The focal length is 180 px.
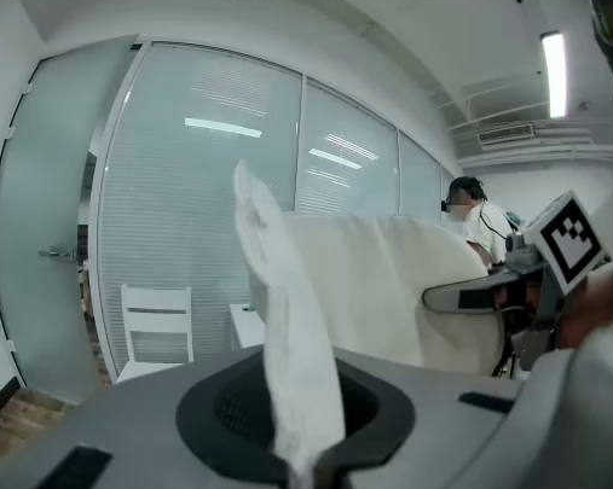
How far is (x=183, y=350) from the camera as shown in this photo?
2.719 feet

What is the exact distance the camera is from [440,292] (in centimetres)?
16.1

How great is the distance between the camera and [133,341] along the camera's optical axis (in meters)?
0.682

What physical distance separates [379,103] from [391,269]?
2.149 m

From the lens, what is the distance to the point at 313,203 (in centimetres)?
122.6

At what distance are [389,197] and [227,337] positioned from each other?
176.3 cm

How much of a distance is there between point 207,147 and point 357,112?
4.322 ft

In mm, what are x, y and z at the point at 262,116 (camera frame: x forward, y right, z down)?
(1022, -263, -829)

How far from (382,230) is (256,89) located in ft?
4.432

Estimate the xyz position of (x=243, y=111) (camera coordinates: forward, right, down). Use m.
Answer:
(0.959, -0.373, -0.836)

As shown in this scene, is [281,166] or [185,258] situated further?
[281,166]

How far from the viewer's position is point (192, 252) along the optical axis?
0.866m

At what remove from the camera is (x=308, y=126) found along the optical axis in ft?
3.899

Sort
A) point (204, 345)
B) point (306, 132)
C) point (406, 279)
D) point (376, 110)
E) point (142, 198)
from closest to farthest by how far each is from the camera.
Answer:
point (406, 279) < point (142, 198) < point (204, 345) < point (306, 132) < point (376, 110)

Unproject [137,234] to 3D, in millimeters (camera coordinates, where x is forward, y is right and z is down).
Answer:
(712, -860, -60)

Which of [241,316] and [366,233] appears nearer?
[366,233]

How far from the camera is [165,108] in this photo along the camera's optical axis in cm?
72.4

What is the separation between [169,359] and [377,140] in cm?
235.4

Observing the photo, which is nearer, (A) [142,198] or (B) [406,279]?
(B) [406,279]

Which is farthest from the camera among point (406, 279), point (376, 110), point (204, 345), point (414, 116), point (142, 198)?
point (414, 116)

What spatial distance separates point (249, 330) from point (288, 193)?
0.822 meters

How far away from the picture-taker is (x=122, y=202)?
26.05 inches

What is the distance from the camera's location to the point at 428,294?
0.167 meters
